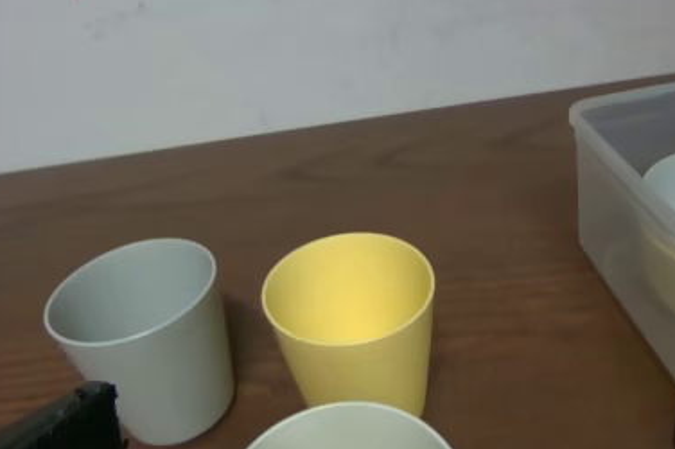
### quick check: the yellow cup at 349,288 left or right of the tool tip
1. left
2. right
1.

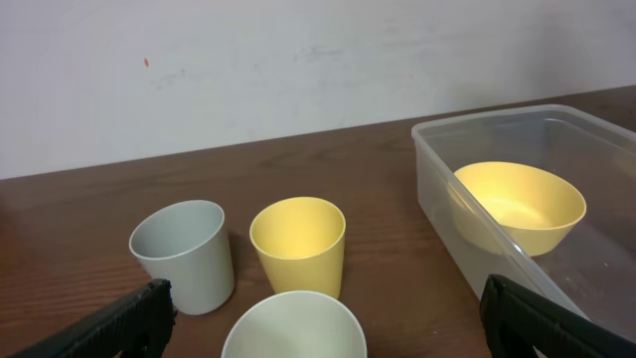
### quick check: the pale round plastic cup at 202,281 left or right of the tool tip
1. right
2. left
2.

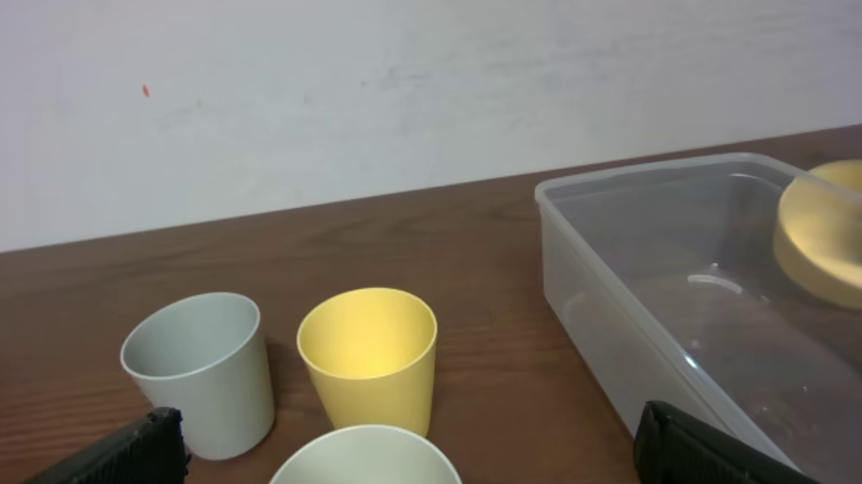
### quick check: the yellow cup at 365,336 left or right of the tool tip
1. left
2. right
1.

